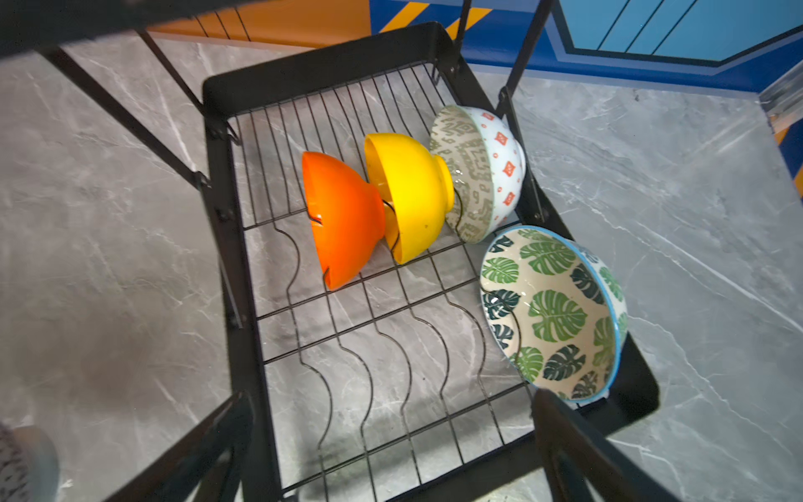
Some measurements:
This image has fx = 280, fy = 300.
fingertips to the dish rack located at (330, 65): left by 7.9 centimeters, up by 11.8 centimeters, forward by 33.1 centimeters
